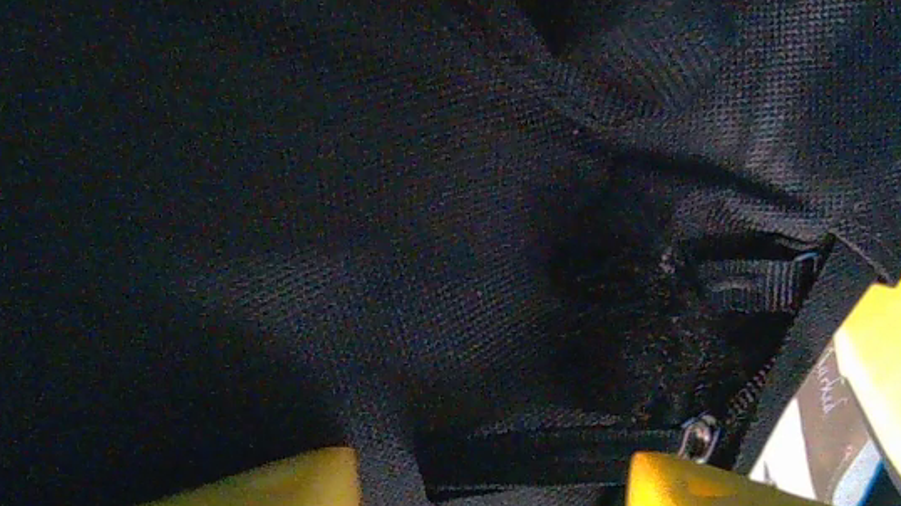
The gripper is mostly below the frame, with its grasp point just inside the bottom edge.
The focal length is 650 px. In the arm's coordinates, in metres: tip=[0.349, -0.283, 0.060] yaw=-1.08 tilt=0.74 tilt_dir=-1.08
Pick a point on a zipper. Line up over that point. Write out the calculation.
Zipper: pixel (551, 444)
Going straight down, the gripper lands at: (475, 469)
Offset right in the image ≈ 0.012 m
Offset up in the image ≈ -0.001 m
Image right, in the arm's axes = (cos(yaw), sin(yaw)) = (cos(-1.08), sin(-1.08)) = (0.471, -0.882)
Image up, in the arm's axes = (-sin(yaw), cos(yaw)) = (0.882, 0.471)
Move = offset right × image right + offset up × image up = 0.012 × (0.471, -0.882) + (-0.001) × (0.882, 0.471) = (0.005, -0.011) m
New position = tip + move = (0.349, -0.283) + (0.005, -0.011) = (0.354, -0.294) m
Distance to move = √(0.005² + (-0.011)²) = 0.012 m
Lined up to begin with (within 0.02 m)? 0.012 < 0.02, so yes
